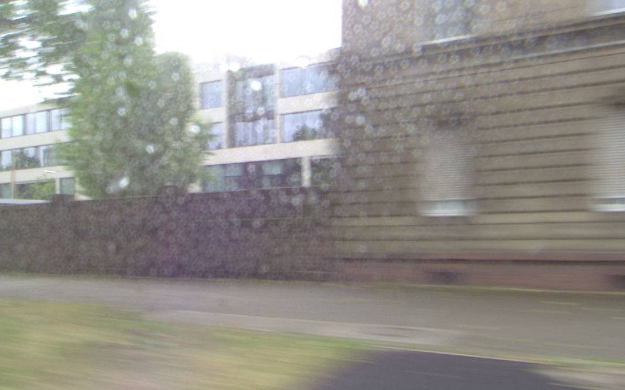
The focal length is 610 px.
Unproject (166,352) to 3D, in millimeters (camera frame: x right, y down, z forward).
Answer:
(-1728, 1792, 7035)

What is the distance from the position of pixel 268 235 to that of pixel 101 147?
2003 cm

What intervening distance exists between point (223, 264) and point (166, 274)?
1868 millimetres

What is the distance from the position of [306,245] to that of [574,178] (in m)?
6.05

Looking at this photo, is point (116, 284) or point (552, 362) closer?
point (552, 362)

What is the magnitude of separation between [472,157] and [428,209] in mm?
1475

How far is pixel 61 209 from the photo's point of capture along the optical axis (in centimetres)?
1935

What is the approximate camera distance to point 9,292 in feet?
44.0

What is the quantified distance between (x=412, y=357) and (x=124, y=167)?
1058 inches

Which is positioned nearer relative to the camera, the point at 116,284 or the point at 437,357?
the point at 437,357

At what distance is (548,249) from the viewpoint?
13958 millimetres

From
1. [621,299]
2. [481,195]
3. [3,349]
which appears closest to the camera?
[3,349]

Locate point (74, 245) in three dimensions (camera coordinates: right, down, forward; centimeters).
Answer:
(-781, 156, 1918)

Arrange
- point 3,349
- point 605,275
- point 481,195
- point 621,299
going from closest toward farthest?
1. point 3,349
2. point 621,299
3. point 605,275
4. point 481,195

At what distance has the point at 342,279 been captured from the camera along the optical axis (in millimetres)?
15491

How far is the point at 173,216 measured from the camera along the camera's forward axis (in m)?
17.5

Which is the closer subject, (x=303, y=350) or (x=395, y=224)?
(x=303, y=350)

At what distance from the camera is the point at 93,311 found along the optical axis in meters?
10.3

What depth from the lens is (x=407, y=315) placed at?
10428 millimetres

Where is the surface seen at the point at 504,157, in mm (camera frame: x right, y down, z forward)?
(4064, -757, 14422)

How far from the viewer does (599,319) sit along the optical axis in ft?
33.3

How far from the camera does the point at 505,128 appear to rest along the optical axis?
1440 centimetres

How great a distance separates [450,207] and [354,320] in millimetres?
6081
